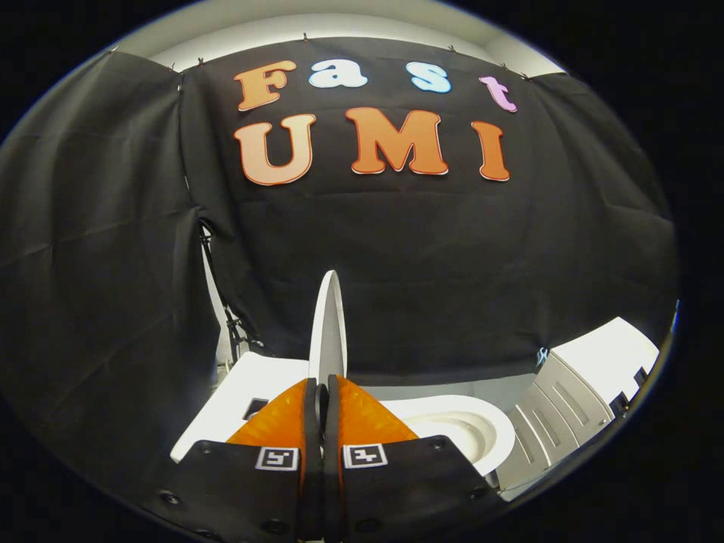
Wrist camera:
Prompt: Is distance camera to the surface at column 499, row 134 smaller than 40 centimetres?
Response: no

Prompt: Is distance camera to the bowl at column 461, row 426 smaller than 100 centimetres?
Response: yes

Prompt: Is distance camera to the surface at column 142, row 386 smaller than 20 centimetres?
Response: no

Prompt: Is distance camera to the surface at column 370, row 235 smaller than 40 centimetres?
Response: no

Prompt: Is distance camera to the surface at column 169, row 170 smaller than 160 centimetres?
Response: yes

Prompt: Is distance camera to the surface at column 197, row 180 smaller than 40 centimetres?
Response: no

